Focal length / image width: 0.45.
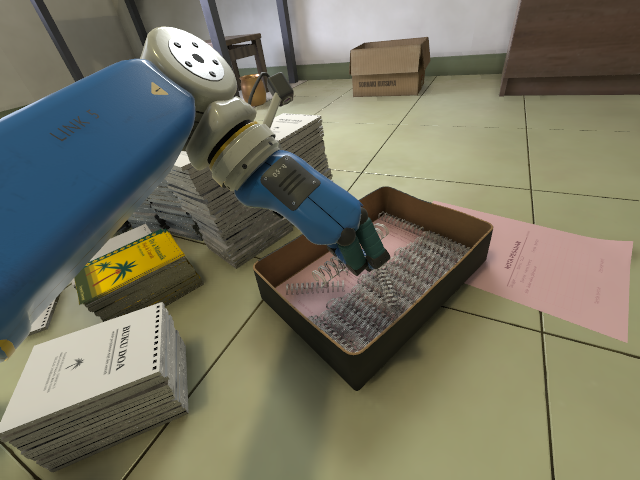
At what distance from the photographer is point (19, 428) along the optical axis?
294 millimetres

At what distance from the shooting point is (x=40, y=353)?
35.8 centimetres

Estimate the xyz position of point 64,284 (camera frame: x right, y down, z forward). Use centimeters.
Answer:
(-12.9, 2.3, 15.3)

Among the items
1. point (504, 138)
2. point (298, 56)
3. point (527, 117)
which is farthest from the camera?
point (298, 56)

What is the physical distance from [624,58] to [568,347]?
3.911ft

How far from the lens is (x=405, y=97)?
1389 mm

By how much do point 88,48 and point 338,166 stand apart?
248.6cm

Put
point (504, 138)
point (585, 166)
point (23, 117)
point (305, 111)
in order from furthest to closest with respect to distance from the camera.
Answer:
1. point (305, 111)
2. point (504, 138)
3. point (585, 166)
4. point (23, 117)

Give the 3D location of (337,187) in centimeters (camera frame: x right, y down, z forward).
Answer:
(1.5, -4.4, 25.5)

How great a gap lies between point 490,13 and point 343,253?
5.761 feet

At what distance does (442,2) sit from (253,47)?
0.986 m

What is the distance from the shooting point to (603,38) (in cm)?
100.3

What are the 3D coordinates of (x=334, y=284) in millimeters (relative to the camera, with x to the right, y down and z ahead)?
(25, 76, 515)

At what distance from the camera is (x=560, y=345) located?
1.281ft

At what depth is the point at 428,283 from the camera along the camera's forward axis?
493 mm

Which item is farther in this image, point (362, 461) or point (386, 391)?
point (386, 391)

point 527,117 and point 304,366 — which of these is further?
point 527,117

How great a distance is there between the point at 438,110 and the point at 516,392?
110.6 centimetres

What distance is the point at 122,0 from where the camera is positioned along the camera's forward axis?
224.3 centimetres

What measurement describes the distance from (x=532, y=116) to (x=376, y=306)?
99.7 centimetres

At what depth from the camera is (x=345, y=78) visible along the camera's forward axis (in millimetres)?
1869

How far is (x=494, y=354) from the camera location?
0.391m

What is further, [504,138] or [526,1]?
[526,1]
